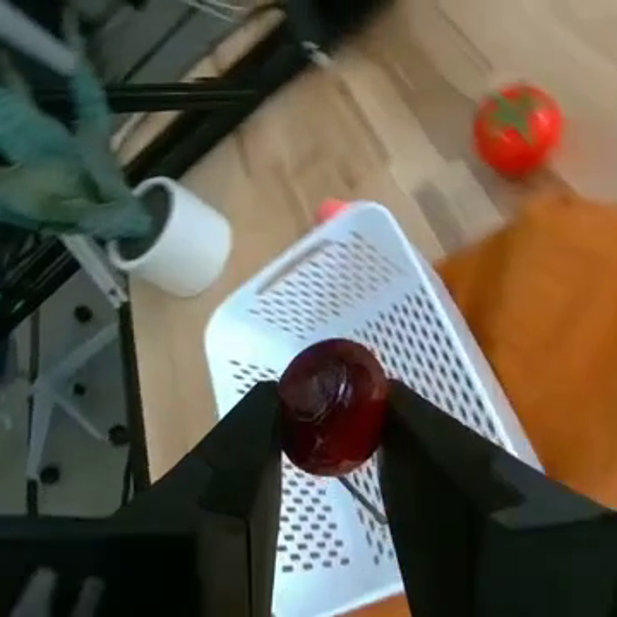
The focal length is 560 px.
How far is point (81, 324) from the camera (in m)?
2.171
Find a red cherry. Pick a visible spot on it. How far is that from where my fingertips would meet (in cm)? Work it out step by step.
Where the fingertips would meet: pixel (335, 404), depth ≈ 10.9 cm
Red cherry: pixel (333, 384), depth ≈ 9.2 cm
Forward = object depth − fingertip depth = 9.2 − 10.9 = -1.7 cm
Right of the fingertips ≈ -0.2 cm
Down from the fingertips ≈ -0.6 cm
Distance = √(forward² + right² + down²) = √((-1.7)² + (-0.2)² + (-0.6)²) = 1.8 cm
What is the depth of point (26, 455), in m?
2.167
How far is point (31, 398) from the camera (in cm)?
206.5
